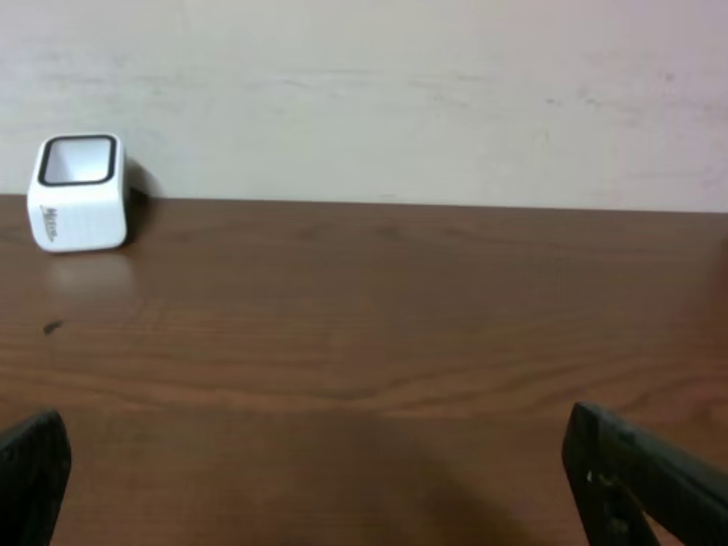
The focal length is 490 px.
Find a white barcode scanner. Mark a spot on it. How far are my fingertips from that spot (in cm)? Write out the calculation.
Where the fingertips would meet: at (306, 451), depth ~ 9.5 cm
White barcode scanner: at (78, 184), depth ~ 47.6 cm
Forward = object depth - fingertip depth = 47.6 - 9.5 = 38.1 cm
Right of the fingertips ~ -22.3 cm
Down from the fingertips ~ -11.9 cm
Distance = sqrt(forward**2 + right**2 + down**2) = sqrt(38.1**2 + (-22.3)**2 + (-11.9)**2) = 45.7 cm
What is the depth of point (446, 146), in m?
0.577
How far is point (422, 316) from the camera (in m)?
0.409
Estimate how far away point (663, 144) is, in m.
0.570
